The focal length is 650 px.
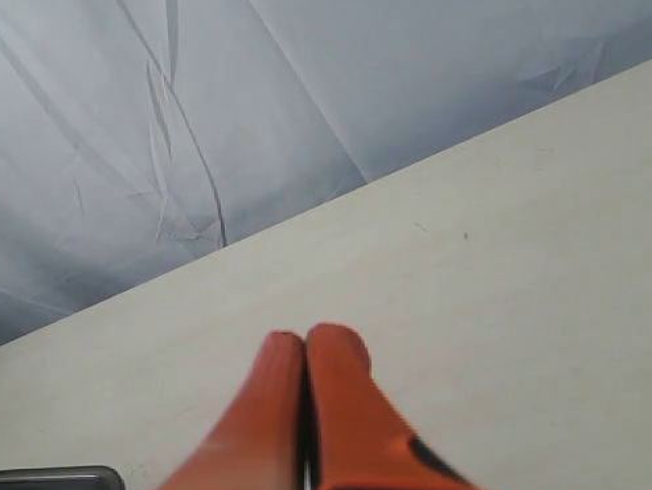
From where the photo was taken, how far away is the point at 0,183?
2.767 ft

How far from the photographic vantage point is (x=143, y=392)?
595mm

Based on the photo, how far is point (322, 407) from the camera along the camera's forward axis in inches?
3.55

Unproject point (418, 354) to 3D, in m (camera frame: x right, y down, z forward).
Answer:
(0.062, 0.073, 0.447)

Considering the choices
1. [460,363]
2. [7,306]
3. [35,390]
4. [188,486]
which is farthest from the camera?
[7,306]

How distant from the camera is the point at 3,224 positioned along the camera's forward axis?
2.906 feet

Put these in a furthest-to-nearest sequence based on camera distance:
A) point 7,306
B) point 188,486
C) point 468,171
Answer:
1. point 7,306
2. point 468,171
3. point 188,486

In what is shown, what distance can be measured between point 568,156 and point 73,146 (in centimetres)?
57.3

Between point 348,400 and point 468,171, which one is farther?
point 468,171

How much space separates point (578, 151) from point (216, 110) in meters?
0.399

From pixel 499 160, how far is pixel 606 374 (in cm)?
27.8

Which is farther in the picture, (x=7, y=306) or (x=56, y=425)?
(x=7, y=306)

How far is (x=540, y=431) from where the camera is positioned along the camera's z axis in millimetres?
352

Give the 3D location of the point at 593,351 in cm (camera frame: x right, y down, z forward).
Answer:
(14.8, 5.9, 37.5)

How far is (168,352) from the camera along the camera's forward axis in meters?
0.631

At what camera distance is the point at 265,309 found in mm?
602

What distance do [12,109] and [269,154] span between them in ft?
1.037

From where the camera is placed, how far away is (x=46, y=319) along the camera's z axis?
992 millimetres

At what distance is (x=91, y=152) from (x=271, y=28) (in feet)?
0.944

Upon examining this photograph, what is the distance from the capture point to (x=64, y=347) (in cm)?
77.7

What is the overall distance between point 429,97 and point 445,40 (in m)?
0.064

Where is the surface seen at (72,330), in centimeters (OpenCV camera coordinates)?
(-31.5, 10.6, 81.2)

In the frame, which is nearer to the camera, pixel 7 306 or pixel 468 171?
pixel 468 171
